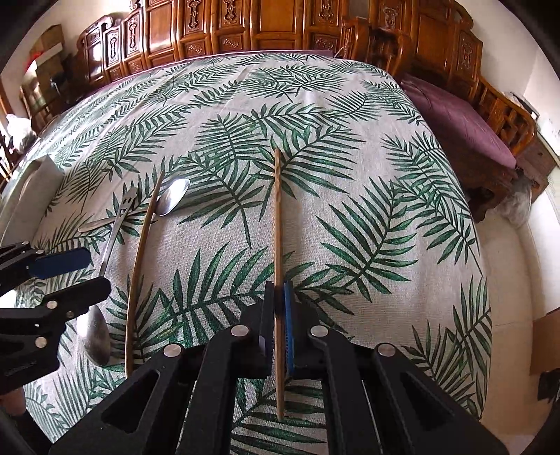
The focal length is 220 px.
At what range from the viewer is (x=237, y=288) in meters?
0.131

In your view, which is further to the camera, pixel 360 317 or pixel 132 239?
pixel 132 239

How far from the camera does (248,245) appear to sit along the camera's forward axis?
0.146 metres

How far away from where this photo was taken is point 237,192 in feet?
0.554

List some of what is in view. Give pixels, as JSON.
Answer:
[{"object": "purple-cushioned bench", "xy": [461, 122]}]

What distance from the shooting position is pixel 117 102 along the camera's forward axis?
0.324m

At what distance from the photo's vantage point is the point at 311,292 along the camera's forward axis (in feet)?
0.426

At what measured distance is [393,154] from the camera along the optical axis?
7.69 inches

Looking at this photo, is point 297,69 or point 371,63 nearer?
point 297,69

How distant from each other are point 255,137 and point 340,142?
0.088m

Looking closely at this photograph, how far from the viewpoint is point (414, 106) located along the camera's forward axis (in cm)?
27.2

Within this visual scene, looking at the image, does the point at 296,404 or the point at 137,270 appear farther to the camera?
the point at 137,270

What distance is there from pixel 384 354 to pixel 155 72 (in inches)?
28.62

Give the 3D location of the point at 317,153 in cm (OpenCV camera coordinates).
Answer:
(3.7, -7.9, 19.3)

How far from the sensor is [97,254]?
0.142 meters

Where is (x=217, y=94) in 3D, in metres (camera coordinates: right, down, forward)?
(-0.095, -0.218, 0.269)

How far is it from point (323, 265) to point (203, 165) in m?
0.141

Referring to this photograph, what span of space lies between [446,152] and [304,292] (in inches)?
28.77
